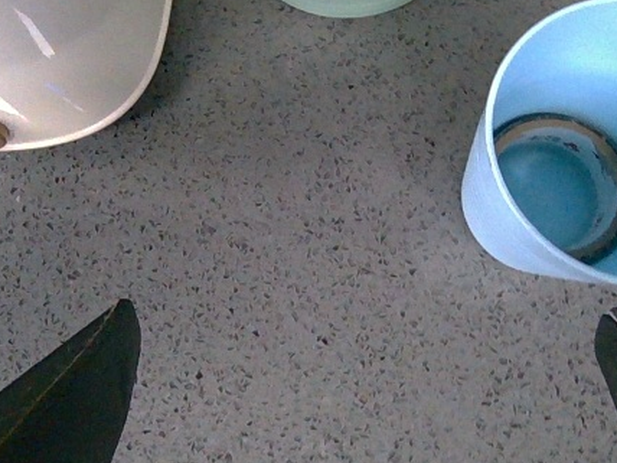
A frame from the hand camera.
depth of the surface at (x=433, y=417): 211 mm
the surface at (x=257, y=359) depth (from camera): 217 mm
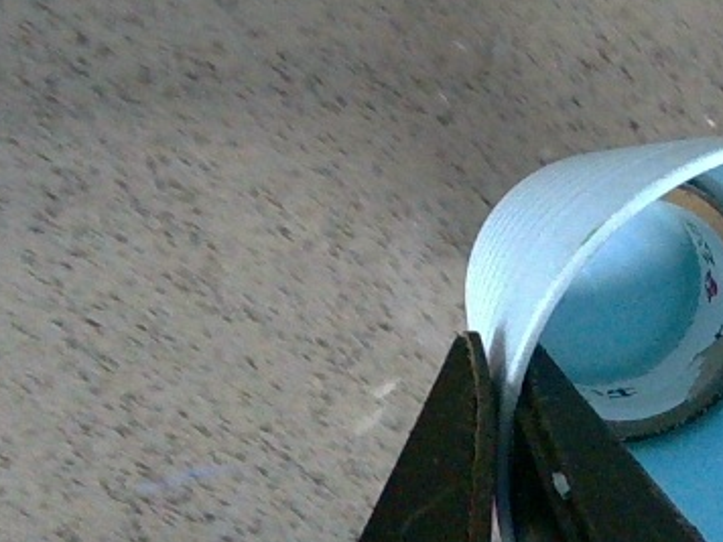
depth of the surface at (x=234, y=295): 222 mm
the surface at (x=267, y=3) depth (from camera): 218 mm
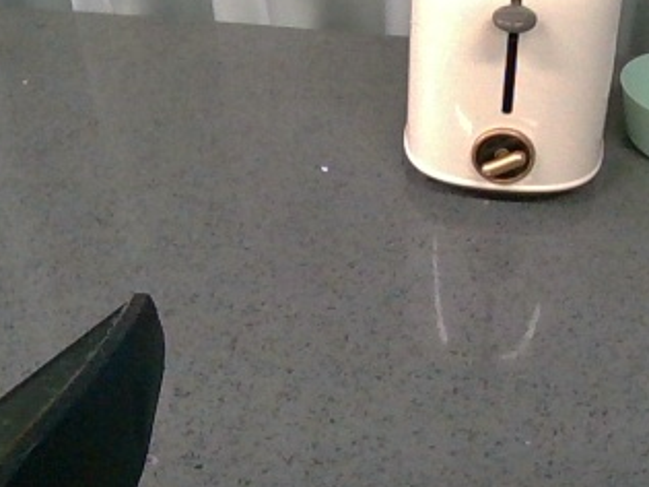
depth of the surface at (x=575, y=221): 518 mm
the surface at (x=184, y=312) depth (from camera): 470 mm
